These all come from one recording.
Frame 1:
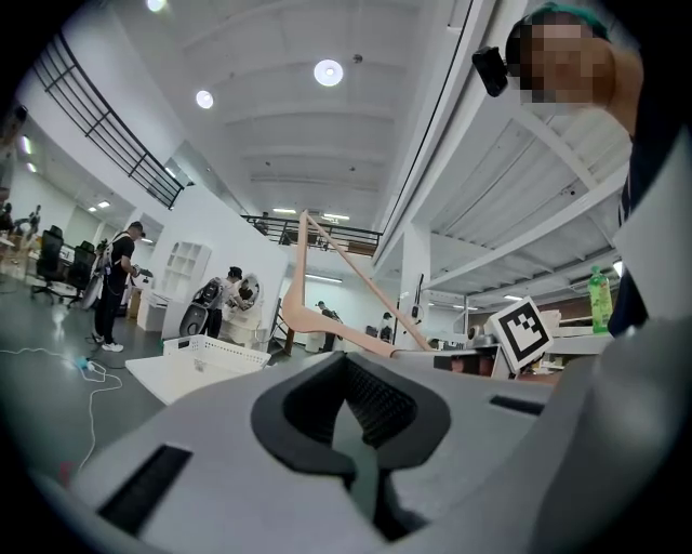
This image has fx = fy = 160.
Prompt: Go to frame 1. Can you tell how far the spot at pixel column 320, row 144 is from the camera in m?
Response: 3.68 m

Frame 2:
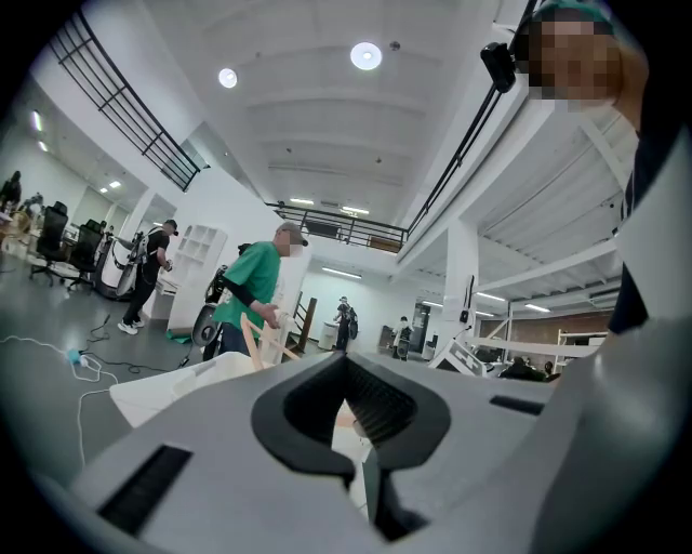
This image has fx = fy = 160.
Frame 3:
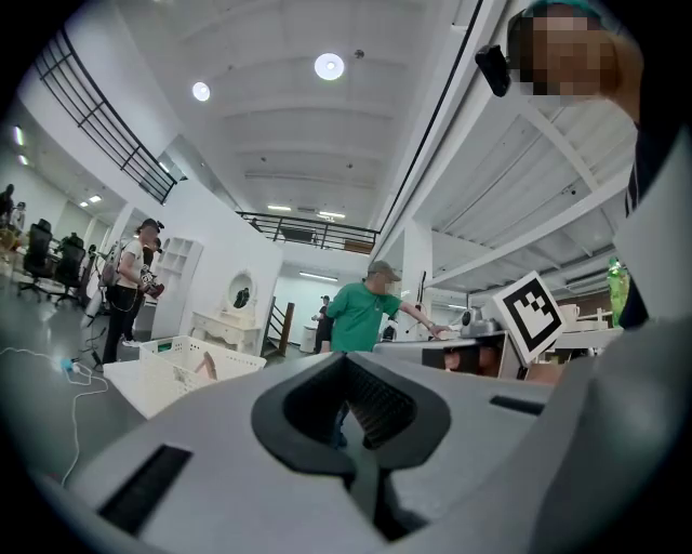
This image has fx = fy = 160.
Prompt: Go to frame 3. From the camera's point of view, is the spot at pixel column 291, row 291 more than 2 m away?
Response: Yes

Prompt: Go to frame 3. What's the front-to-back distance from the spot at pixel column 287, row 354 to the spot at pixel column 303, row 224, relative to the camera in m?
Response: 0.84 m

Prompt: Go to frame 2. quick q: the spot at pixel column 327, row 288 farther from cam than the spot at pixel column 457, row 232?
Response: Yes

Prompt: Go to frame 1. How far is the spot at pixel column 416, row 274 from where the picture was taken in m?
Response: 1.67 m

